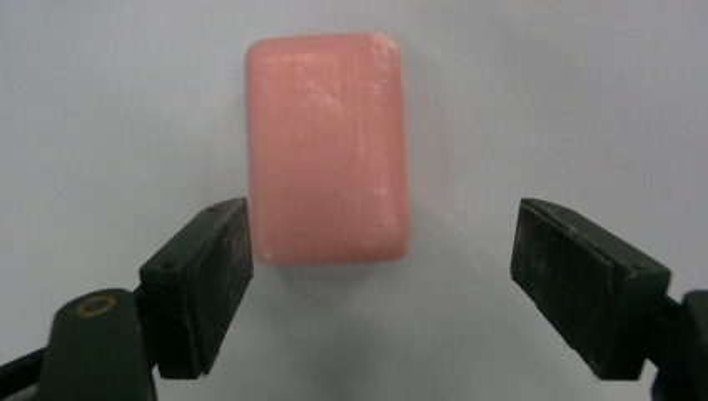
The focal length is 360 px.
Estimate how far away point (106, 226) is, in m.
0.14
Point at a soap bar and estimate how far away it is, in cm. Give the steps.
Position in the image: (328, 201)
Endpoints: (320, 35), (331, 262)
Span in pixels = √((331 − 320)² + (262 − 35)²) = 227 px
Physical span ≈ 7.3 cm
Distance from the camera = focal length × physical span ÷ span in pixels = 360 × 7.3 ÷ 227 = 11.6 cm
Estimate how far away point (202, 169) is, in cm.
14.4
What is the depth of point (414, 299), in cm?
14.1
